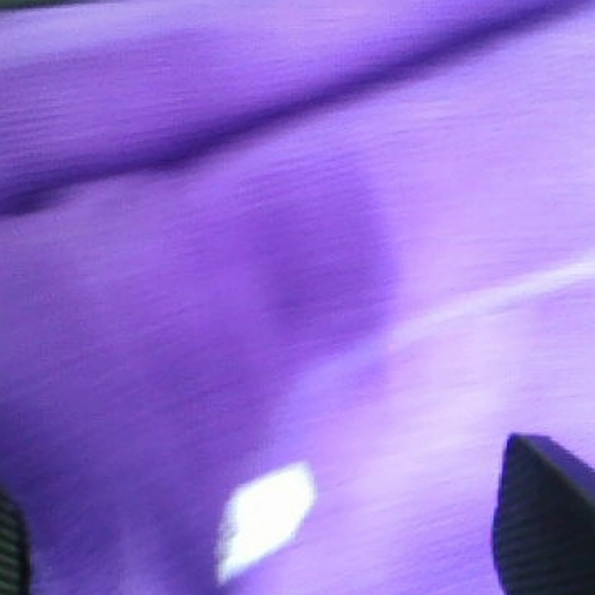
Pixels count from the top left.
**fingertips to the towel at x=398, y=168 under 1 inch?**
No.

